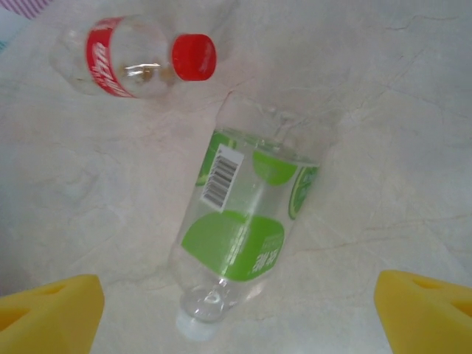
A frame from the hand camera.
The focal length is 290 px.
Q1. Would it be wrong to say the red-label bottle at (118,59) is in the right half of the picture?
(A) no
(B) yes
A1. (B) yes

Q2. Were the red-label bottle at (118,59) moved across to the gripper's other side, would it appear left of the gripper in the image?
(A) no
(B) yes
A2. (A) no

